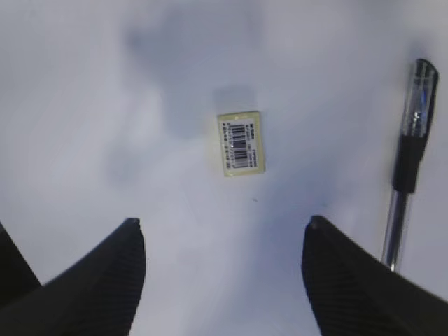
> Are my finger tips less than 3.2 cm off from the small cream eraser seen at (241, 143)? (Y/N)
N
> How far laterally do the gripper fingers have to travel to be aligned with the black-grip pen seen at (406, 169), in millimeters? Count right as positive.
100
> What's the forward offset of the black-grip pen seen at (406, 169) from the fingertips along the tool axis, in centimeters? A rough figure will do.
6
